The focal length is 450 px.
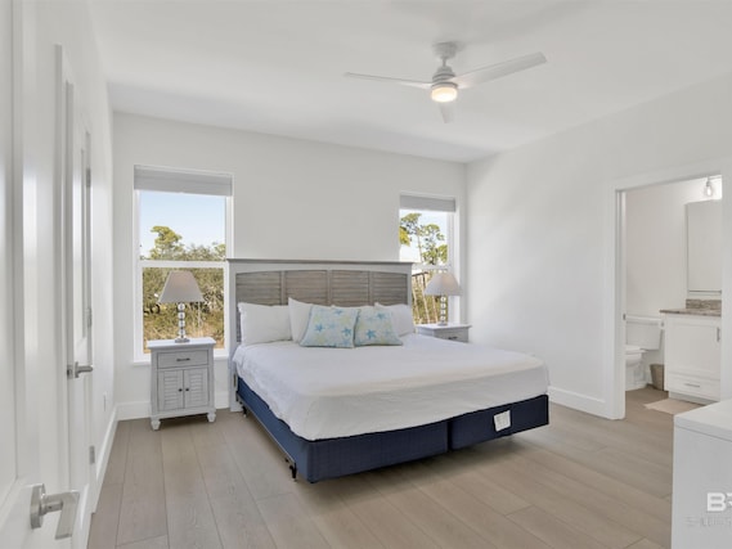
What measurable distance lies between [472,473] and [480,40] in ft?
8.90

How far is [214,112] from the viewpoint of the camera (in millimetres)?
3912

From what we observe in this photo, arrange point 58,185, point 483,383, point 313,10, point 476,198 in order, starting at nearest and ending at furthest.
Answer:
point 58,185 < point 313,10 < point 483,383 < point 476,198

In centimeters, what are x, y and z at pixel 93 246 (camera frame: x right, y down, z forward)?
(-151, -16, 253)

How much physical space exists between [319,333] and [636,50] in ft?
9.96

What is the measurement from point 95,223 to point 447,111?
7.56ft

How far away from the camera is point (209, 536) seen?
7.23 feet

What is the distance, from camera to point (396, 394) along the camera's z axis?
8.81 feet

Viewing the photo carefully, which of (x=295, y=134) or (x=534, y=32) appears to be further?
(x=295, y=134)

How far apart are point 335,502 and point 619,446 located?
7.14 feet

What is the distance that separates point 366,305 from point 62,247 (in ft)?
11.2

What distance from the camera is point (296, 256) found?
15.2 ft

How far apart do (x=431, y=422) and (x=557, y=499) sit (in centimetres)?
82

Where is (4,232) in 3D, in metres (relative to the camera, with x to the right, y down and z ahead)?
(-0.54, -0.06, 0.68)

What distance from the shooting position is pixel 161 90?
3.48m

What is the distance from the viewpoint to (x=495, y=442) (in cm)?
339

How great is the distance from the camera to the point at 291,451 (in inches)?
107

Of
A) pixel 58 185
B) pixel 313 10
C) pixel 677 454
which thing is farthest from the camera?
pixel 313 10

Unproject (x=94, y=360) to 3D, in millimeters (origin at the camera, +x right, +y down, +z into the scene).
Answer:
(-1513, 482, 2545)

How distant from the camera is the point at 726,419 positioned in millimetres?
1153

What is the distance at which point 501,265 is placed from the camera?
5091 millimetres

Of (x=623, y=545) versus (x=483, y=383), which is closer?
(x=623, y=545)

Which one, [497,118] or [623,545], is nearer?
[623,545]
